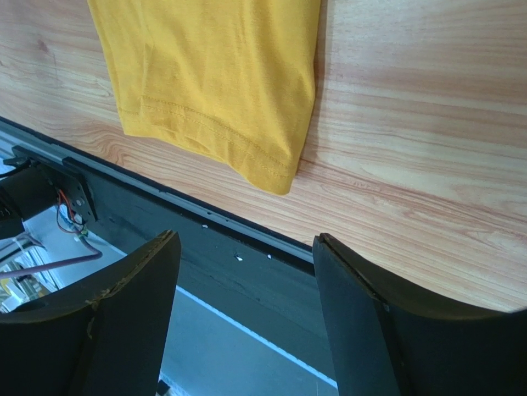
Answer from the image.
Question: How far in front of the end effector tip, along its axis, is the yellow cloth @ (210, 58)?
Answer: Along the gripper's pointing direction, the yellow cloth @ (210, 58) lies ahead of the fingertips by 12.1 cm.

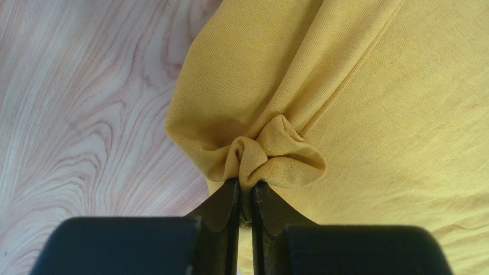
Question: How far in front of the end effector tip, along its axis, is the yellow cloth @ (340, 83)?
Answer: Along the gripper's pointing direction, the yellow cloth @ (340, 83) lies ahead of the fingertips by 1.5 cm.

